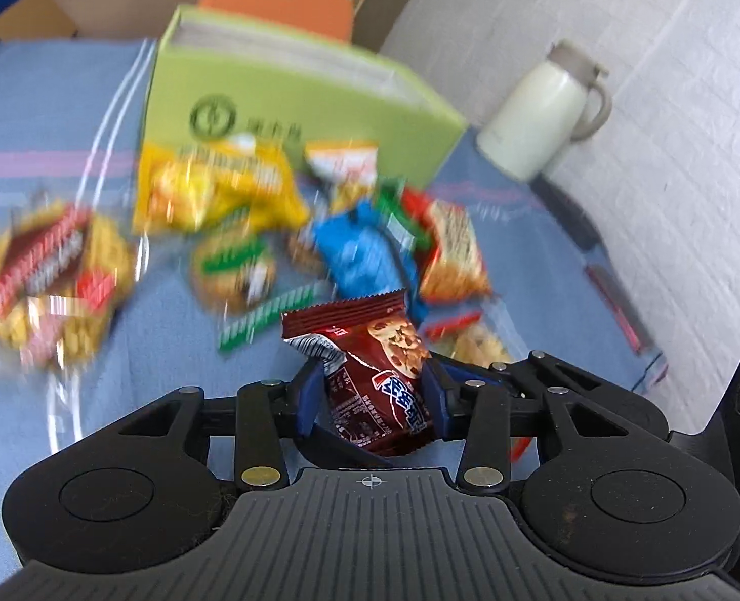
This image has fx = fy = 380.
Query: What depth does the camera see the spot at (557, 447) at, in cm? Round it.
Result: Approximately 7 centimeters.
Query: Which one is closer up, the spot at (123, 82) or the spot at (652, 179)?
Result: The spot at (123, 82).
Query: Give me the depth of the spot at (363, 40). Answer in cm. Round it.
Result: Approximately 102 centimeters.
